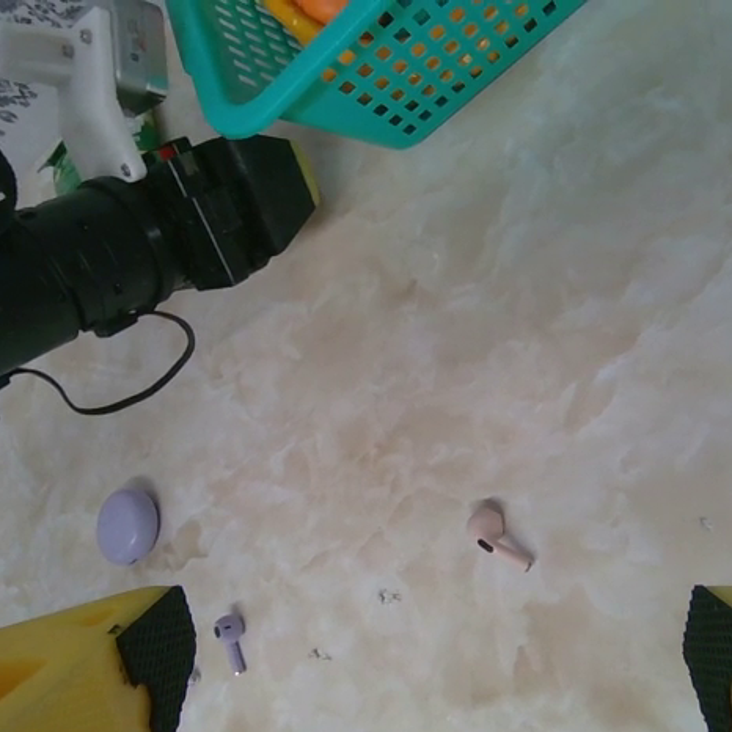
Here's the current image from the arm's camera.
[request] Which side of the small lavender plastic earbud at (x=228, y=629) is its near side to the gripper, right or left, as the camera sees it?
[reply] Right
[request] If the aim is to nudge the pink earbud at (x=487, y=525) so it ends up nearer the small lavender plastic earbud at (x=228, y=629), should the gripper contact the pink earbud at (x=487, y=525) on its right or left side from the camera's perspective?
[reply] Right
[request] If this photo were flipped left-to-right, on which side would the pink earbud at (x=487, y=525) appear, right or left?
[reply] Left
